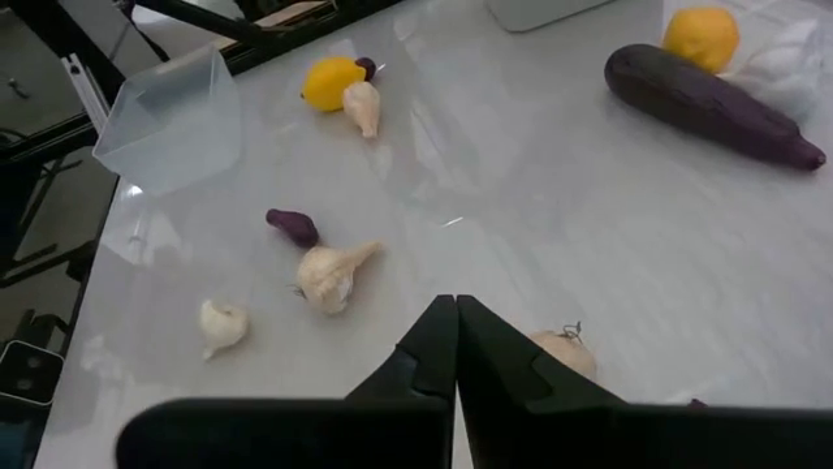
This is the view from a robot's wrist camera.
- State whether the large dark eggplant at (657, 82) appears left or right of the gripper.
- right
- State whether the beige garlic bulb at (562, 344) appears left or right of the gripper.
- right
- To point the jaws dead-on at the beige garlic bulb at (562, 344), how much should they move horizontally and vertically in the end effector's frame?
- right by 6.0 centimeters, then down by 6.5 centimeters
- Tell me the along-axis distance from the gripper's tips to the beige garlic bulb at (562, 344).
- approximately 7.6 centimeters
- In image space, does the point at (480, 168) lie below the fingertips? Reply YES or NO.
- NO
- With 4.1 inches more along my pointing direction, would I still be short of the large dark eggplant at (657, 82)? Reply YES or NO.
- YES
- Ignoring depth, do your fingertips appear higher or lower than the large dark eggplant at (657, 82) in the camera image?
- lower
